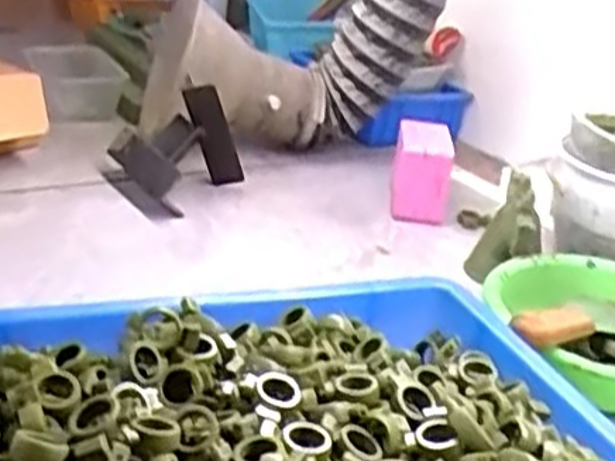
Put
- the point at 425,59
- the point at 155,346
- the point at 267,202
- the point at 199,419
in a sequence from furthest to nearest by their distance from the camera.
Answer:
the point at 425,59 > the point at 267,202 > the point at 155,346 > the point at 199,419

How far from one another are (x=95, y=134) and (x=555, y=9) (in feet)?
2.079

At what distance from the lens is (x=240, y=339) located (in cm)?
60.4

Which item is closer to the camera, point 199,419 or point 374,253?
point 199,419

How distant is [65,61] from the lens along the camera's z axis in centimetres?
130.4

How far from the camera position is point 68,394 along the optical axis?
51.3 cm

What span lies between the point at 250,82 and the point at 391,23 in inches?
7.31

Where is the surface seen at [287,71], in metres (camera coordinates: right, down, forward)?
(-0.026, -0.200, 1.151)

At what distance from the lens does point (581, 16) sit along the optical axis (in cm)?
123.4

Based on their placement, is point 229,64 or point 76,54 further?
point 76,54

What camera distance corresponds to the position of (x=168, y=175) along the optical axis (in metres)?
1.012

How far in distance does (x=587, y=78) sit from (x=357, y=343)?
76.9cm

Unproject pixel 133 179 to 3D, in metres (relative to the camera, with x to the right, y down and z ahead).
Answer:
(-0.196, -0.057, 1.026)

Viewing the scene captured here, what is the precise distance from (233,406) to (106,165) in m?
0.612

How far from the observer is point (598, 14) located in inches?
48.43

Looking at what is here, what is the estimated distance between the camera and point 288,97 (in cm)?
116.1

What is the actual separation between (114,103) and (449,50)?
18.15 inches

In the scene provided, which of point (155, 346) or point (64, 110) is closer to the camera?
point (155, 346)

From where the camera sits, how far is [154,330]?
56.9 centimetres

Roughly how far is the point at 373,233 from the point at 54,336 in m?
0.470

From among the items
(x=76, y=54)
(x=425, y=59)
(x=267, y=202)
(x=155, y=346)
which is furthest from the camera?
(x=76, y=54)

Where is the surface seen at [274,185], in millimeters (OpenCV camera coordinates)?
(-40, -54, 1096)

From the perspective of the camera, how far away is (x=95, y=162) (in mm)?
1121
